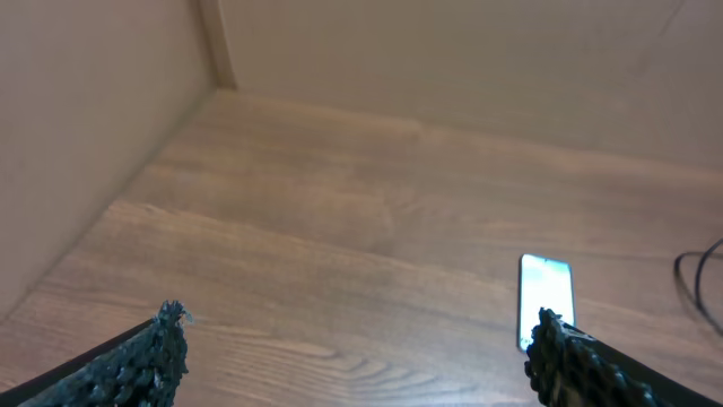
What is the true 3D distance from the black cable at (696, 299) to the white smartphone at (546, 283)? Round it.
Approx. 9 inches.
